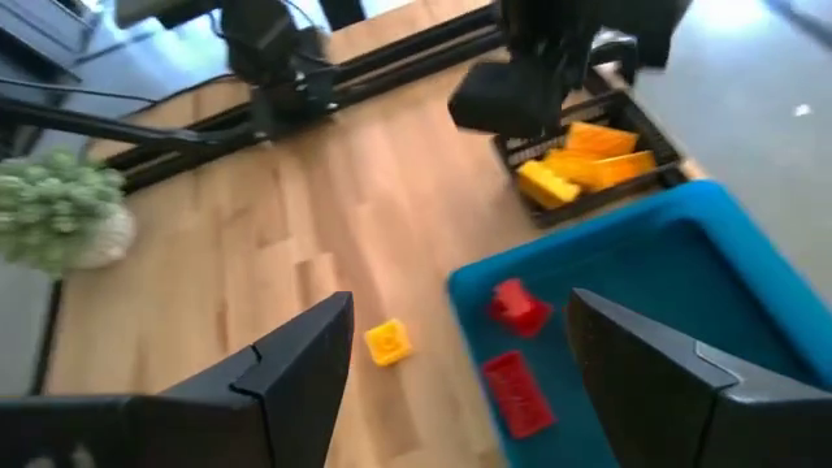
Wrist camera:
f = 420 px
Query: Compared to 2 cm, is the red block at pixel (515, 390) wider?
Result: yes
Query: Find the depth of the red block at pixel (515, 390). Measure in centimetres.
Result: approx. 36.2 cm
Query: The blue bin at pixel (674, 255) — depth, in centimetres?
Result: approx. 40.9 cm
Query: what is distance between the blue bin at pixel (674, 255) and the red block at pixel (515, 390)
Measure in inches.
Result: approx. 8.1 in
